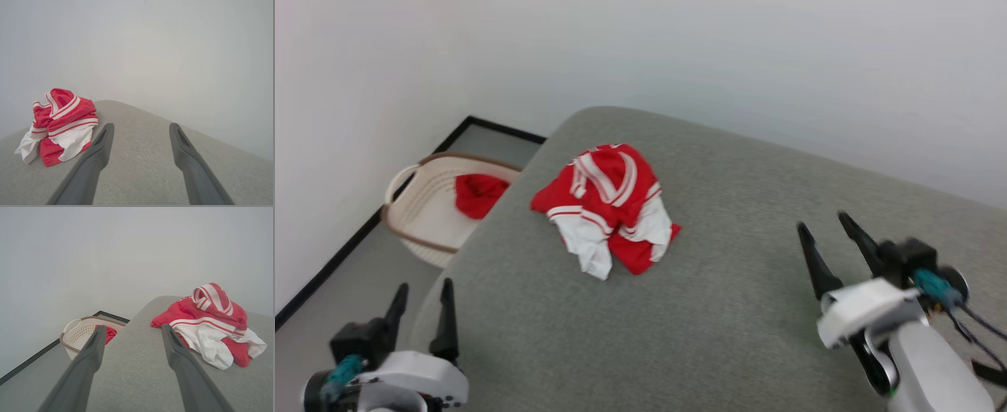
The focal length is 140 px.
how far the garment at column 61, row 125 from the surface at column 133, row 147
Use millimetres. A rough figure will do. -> My estimate is 164 mm.
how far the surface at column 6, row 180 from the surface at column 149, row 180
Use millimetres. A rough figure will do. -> My estimate is 269 mm.
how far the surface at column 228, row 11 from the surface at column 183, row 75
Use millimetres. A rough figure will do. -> My estimate is 215 mm.
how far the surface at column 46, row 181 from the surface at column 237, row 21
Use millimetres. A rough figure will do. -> My estimate is 565 mm.
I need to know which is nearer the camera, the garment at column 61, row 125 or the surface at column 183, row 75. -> The garment at column 61, row 125 is the nearer one.
